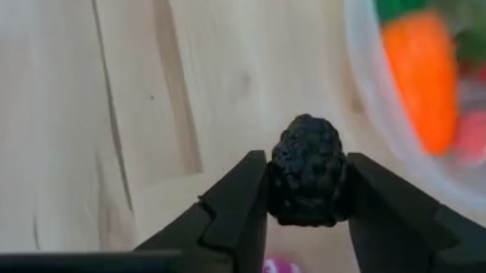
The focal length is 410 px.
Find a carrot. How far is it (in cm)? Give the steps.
Pixel: (416, 36)
Edges: (408, 14), (450, 144)
Apparent size = √((450 − 408)² + (144 − 14)²) = 137 px
Actual size ≈ 6.5 cm
Depth = focal length × actual size / apparent size = 410 × 6.5 / 137 = 19.5 cm
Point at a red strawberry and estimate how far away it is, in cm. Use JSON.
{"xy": [485, 133], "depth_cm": 19.4}
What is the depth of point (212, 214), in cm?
7.0
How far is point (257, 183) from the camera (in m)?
0.084
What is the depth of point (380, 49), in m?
0.192
